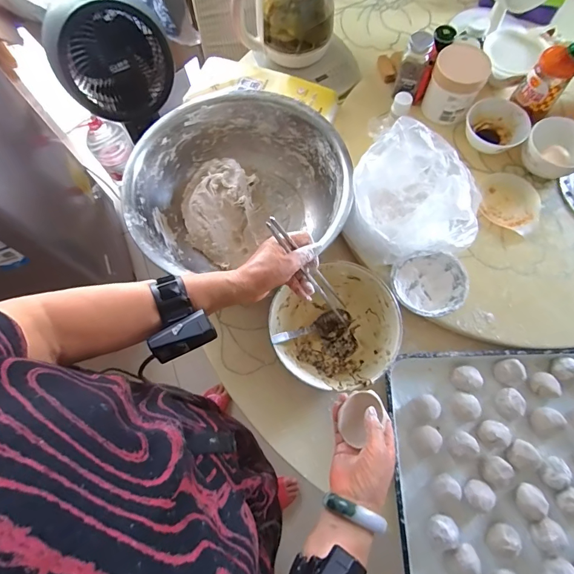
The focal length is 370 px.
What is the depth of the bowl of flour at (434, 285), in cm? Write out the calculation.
Edges: (391, 284), (468, 284)
Real size ≈ 12.8 cm
Apparent size = 468 - 391 = 77 px
Depth = focal length * real size / apparent size = 370 * 12.8 / 77 = 61.5 cm
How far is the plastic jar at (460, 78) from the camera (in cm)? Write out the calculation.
Edges: (470, 44), (443, 125)
Real size ≈ 16.8 cm
Apparent size = sqrt((470 - 443)^2 + (125 - 44)^2) = 85 px
Depth = focal length * real size / apparent size = 370 * 16.8 / 85 = 73.1 cm
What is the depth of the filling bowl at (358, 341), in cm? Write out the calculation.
Edges: (268, 326), (402, 326)
Real size ≈ 22.4 cm
Apparent size = 402 - 268 = 134 px
Depth = focal length * real size / apparent size = 370 * 22.4 / 134 = 61.9 cm
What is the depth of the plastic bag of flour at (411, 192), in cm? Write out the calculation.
Edges: (404, 116), (404, 259)
Real size ≈ 23.3 cm
Apparent size = 259 - 116 = 143 px
Depth = focal length * real size / apparent size = 370 * 23.3 / 143 = 60.3 cm
